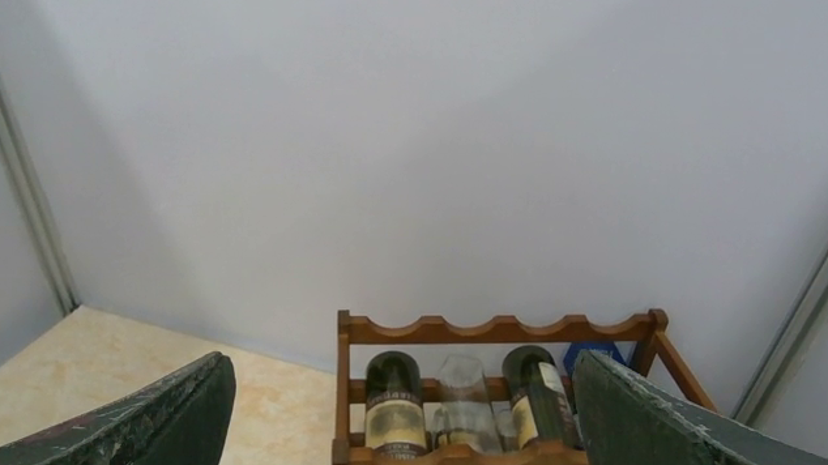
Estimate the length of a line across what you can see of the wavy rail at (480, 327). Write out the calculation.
Physical size ≈ 41.8 cm
Edge pixels: (340, 328), (657, 326)
Size in pixels = √((657 - 340)² + (328 - 326)²) = 317 px
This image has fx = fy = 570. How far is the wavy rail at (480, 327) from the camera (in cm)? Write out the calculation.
Depth = focal length × physical size / size in pixels = 570 × 41.8 / 317 = 75.2 cm
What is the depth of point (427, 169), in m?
0.749
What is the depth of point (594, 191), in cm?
70.3
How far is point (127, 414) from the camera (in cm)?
9.5
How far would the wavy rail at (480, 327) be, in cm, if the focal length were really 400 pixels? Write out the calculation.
Depth = focal length × physical size / size in pixels = 400 × 41.8 / 317 = 52.7 cm
